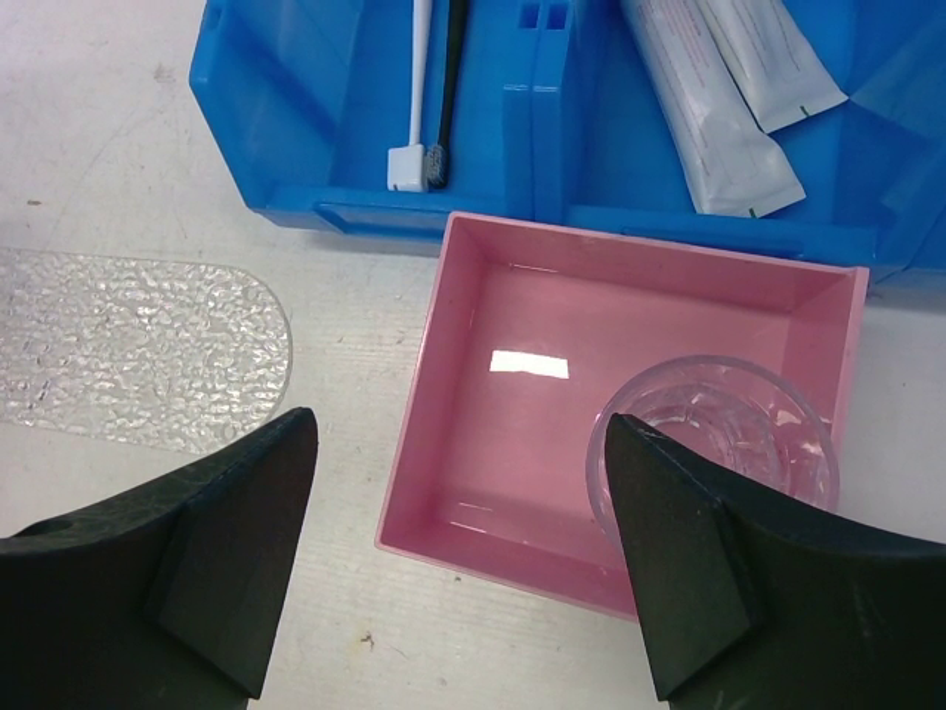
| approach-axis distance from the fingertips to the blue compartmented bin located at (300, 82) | 229 mm |
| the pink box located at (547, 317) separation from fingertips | 171 mm |
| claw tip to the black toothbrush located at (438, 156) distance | 216 mm |
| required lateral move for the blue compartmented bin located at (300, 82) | Left |
